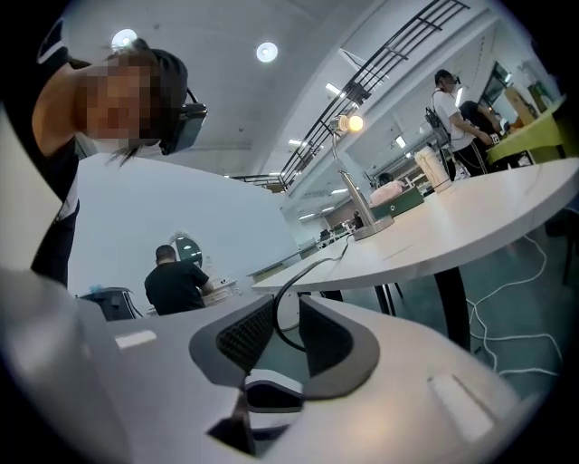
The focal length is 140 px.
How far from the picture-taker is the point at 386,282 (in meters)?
0.12

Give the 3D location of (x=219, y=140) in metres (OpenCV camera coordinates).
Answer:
(-2.670, -3.517, 4.629)

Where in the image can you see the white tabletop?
(469, 227)

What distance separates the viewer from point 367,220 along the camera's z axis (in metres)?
0.42

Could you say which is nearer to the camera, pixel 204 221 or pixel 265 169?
pixel 204 221

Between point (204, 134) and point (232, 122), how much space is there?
1140 millimetres

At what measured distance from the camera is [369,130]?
2.38 metres

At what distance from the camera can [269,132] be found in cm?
464.8

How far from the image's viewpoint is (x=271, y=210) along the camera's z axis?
2.46m

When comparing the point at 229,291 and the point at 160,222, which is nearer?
the point at 229,291

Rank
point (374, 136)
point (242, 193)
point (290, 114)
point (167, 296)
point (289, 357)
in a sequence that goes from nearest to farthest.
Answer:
1. point (167, 296)
2. point (289, 357)
3. point (242, 193)
4. point (374, 136)
5. point (290, 114)

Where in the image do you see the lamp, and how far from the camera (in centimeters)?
(349, 122), 38.2 centimeters

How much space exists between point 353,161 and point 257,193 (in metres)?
2.25

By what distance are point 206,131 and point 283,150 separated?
357.0 centimetres

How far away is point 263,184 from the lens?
16.587 ft

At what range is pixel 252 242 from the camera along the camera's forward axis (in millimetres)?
2055

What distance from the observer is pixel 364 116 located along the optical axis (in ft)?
7.08

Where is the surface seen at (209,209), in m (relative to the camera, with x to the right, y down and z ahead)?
(-1.143, -0.286, 1.883)

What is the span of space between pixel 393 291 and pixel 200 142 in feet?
22.08
